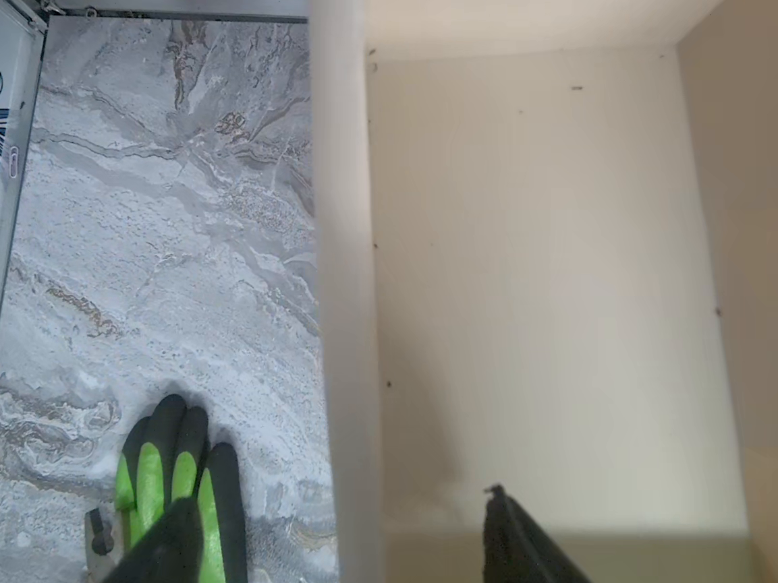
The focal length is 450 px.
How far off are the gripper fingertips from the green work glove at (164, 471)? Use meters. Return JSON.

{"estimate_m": 0.268}

